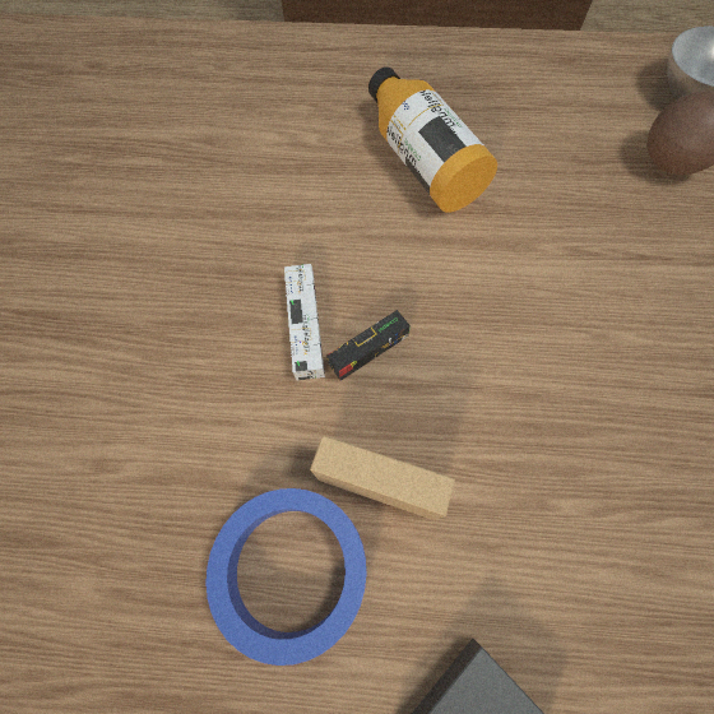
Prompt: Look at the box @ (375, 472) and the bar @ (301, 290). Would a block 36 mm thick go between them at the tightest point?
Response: Yes

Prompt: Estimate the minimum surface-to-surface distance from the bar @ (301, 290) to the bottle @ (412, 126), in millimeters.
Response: 123 mm

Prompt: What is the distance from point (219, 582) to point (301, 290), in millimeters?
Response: 218 mm

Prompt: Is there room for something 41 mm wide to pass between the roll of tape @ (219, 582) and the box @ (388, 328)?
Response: Yes

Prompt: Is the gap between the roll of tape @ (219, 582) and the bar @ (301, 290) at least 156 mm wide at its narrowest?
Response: No

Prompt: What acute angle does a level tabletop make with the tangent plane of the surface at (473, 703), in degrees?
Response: 0°

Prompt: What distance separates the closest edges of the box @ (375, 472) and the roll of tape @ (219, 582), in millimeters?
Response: 10 mm

